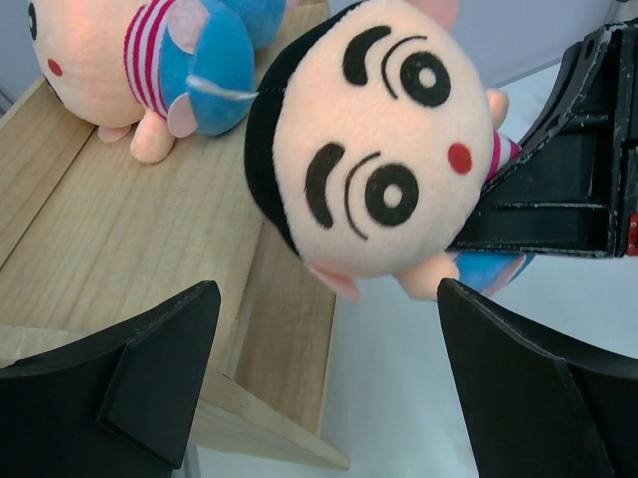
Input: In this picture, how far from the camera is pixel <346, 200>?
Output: Approx. 0.147 metres
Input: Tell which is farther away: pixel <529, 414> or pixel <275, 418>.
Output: Pixel <275, 418>
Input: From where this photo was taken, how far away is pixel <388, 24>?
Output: Approx. 0.149 metres
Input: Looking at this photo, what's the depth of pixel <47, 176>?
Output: Approx. 0.296 metres
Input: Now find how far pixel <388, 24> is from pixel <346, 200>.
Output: Approx. 0.070 metres
